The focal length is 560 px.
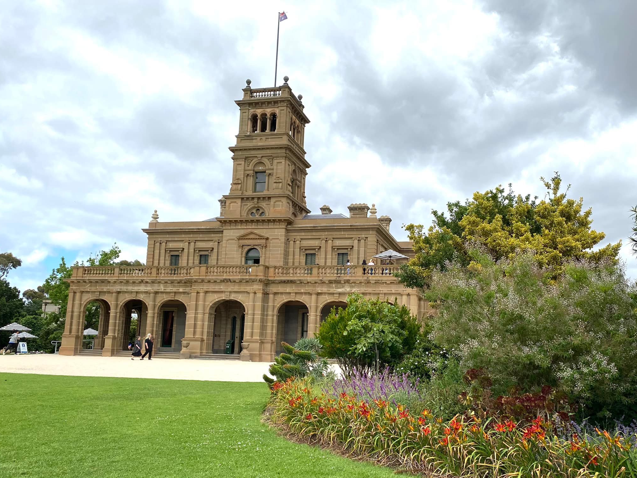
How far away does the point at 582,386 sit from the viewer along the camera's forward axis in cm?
859

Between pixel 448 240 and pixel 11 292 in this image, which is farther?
pixel 11 292

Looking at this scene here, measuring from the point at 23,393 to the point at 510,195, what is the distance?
19.4m

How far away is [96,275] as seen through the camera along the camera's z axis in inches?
1591

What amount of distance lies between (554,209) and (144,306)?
3246cm

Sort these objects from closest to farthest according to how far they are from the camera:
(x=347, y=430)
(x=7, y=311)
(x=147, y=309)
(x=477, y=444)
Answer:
(x=477, y=444)
(x=347, y=430)
(x=147, y=309)
(x=7, y=311)

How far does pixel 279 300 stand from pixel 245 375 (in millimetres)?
13896

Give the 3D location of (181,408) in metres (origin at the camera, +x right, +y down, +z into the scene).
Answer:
(-3.09, 3.83, 12.57)

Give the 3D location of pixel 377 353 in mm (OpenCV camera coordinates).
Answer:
(1640, 3171, 15416)

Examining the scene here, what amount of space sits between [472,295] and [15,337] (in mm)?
38623

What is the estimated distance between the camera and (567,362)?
9.29 m

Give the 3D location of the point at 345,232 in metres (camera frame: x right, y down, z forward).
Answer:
(2.03, -0.52, 42.46)

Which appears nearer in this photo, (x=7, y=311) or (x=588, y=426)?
(x=588, y=426)

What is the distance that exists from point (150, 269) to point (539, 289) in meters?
33.3

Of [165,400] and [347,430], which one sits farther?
[165,400]

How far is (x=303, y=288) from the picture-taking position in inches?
1443

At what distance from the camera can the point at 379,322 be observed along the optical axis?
16337 mm

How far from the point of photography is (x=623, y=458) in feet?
22.3

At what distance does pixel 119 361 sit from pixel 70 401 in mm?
19174

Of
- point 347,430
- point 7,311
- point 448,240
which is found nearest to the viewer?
point 347,430

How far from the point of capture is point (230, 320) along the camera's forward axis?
1639 inches

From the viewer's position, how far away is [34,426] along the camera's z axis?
1032 centimetres

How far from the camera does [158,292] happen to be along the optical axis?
39.1 meters
